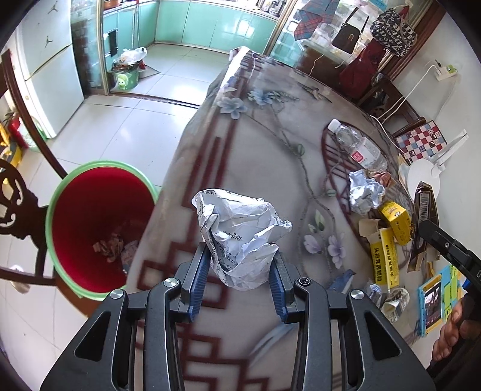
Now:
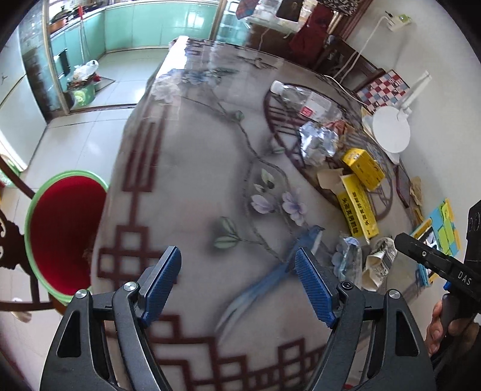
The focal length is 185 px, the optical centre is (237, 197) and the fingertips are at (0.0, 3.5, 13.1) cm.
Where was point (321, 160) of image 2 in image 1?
[366, 210]
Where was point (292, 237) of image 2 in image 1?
[330, 278]
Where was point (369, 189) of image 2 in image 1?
[398, 243]
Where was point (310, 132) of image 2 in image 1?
[360, 180]
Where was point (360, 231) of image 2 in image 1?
[383, 280]
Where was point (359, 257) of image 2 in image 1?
[378, 303]
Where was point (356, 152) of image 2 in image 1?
[397, 209]
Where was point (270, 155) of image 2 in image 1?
[324, 197]
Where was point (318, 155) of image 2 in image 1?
[365, 206]
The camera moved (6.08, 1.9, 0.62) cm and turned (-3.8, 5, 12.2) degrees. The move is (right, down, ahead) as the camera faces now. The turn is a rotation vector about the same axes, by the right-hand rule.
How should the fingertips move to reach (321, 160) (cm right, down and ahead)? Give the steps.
Match in image 1: (366, 210)
Lens distortion: too large to triangulate
Depth by eye ≈ 27.1 cm
Right of the camera ≈ 13.5 cm
Down from the camera ≈ -6.0 cm
From the fingertips = (right, down, depth) - fingertips = (13.5, -6.0, 27.1) - (0.0, 3.5, 13.1) = (13.5, -9.5, 14.0) cm
Between the fingers? no
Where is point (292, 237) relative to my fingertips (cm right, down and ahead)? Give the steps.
Match in image 1: (330, 278)
Lens distortion: too large to triangulate
Depth by eye ≈ 23.8 cm
Right of the camera ≈ 7.4 cm
Down from the camera ≈ 5.4 cm
From the fingertips = (right, down, depth) - fingertips = (7.4, 5.4, 23.8) - (0.0, 3.5, 13.1) = (7.4, 1.9, 10.7) cm
Between the fingers? no
